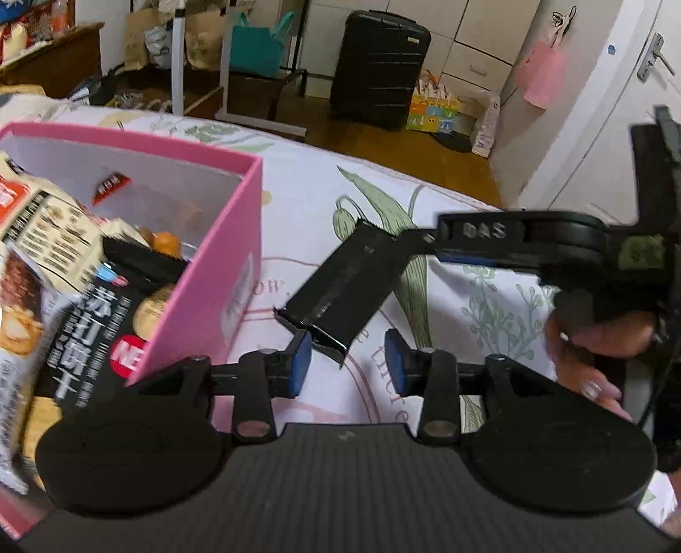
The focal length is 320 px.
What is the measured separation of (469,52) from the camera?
1.233 metres

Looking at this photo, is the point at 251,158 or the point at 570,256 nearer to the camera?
the point at 570,256

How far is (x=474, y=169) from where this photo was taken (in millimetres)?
1391

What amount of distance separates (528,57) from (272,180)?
56.10 inches

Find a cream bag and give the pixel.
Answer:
(43,221)

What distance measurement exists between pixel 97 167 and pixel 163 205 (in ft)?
0.226

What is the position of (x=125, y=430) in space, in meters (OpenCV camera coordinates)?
(-0.047, 0.035, 0.048)

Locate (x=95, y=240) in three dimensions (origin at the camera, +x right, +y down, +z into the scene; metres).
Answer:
(-0.127, -0.012, 0.125)

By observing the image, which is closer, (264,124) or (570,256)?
(570,256)

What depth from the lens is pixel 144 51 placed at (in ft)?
3.479

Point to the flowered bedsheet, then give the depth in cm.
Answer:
(468, 306), 25.7 cm

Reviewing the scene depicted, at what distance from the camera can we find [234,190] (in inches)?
6.82

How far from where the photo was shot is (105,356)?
3.69 inches

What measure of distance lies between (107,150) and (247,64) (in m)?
1.230

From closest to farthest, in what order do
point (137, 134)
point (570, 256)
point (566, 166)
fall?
point (570, 256) < point (137, 134) < point (566, 166)

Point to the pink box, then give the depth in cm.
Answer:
(204, 272), 11.7 cm

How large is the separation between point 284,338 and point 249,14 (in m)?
1.723

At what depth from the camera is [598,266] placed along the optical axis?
0.300 feet

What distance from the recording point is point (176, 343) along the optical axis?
0.103 m

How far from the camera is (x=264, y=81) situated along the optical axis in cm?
117.6
